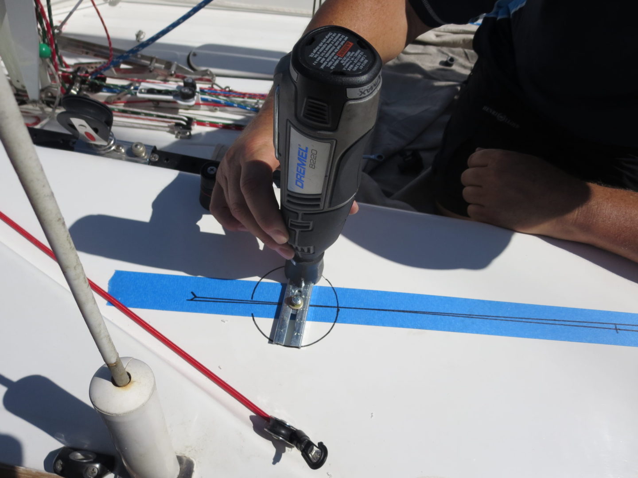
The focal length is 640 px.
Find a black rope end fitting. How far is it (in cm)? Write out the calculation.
Location: (298, 442)
Endpoints: (270, 421), (324, 461)
Size in the image = sqrt((324 - 270)**2 + (461 - 421)**2) = 67 px
Real size ~ 5.7 cm
Distance = focal length * real size / size in the image = 640 * 5.7 / 67 = 54.4 cm
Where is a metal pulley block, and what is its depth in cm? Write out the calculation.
Location: (87, 120)
Endpoints: (62, 101), (114, 140)
Size in the image = sqrt((114 - 62)**2 + (140 - 101)**2) = 65 px
Real size ~ 7.3 cm
Distance = focal length * real size / size in the image = 640 * 7.3 / 65 = 71.9 cm
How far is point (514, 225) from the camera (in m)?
0.699
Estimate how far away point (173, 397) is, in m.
0.539
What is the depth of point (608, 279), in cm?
68.1
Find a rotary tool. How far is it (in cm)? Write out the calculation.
Location: (319, 151)
Endpoints: (293, 345), (337, 26)
Size in the image = sqrt((337 - 293)**2 + (345 - 26)**2) = 322 px
Real size ~ 24.0 cm
Distance = focal length * real size / size in the image = 640 * 24.0 / 322 = 47.7 cm
